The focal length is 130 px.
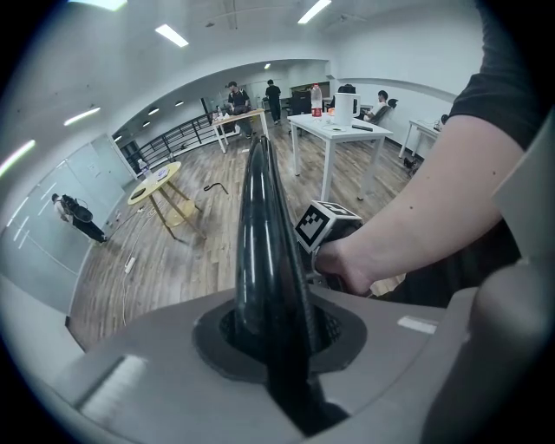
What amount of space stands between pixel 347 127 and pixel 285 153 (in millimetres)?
1662

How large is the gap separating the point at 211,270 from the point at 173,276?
449mm

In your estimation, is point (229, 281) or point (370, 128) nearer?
point (370, 128)

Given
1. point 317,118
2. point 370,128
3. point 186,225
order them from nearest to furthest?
1. point 370,128
2. point 317,118
3. point 186,225

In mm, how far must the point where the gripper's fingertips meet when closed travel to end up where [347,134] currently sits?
865

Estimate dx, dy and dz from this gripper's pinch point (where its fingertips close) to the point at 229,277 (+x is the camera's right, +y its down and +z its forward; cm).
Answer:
(-39.7, 43.5, 89.7)

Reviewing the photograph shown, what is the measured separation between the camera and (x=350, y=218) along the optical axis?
0.172 m

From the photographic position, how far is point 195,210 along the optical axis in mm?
1631

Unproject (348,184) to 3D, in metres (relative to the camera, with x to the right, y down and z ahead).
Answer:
(0.872, -0.417, 1.437)

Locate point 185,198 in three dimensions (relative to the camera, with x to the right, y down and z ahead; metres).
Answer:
(-1.028, -0.234, 1.303)

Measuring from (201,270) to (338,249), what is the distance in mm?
1271

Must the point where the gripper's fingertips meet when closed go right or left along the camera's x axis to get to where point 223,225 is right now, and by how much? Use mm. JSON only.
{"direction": "left", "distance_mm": 586}

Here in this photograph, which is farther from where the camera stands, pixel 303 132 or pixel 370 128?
pixel 303 132

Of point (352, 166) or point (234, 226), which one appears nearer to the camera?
point (234, 226)

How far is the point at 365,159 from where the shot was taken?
172.8 centimetres

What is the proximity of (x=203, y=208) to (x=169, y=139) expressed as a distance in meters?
4.154

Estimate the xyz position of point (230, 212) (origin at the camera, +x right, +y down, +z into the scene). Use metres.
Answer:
(-0.537, -0.079, 1.490)

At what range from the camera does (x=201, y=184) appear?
2.067 meters

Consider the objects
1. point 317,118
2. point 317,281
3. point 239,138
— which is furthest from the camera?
point 239,138

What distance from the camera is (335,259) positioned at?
15.5 cm

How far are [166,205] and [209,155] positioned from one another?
1.781 metres

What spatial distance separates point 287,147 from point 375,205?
1.959m

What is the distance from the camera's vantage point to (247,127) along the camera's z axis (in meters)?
3.130

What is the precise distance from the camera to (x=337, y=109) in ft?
2.403

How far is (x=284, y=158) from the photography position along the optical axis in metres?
2.141

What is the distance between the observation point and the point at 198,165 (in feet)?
8.938

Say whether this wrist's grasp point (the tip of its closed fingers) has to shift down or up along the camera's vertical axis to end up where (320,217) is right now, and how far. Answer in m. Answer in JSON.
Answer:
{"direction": "up", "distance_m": 0.056}
